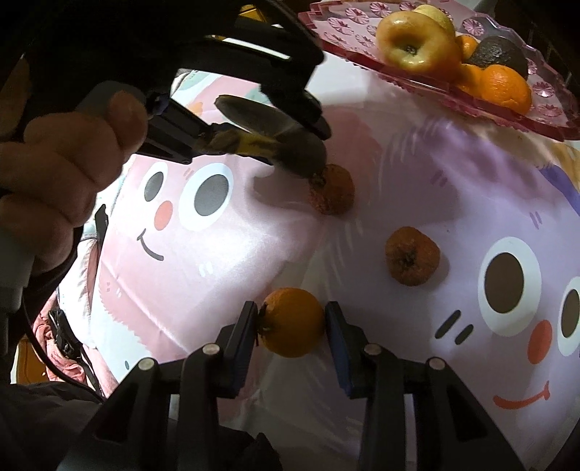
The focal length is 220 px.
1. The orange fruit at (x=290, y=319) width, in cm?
3.6 centimetres
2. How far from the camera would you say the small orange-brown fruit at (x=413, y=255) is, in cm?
10.1 centimetres
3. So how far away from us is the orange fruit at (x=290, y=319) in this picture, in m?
0.109 metres
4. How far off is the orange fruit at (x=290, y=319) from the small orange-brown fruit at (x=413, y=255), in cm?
7.1 centimetres
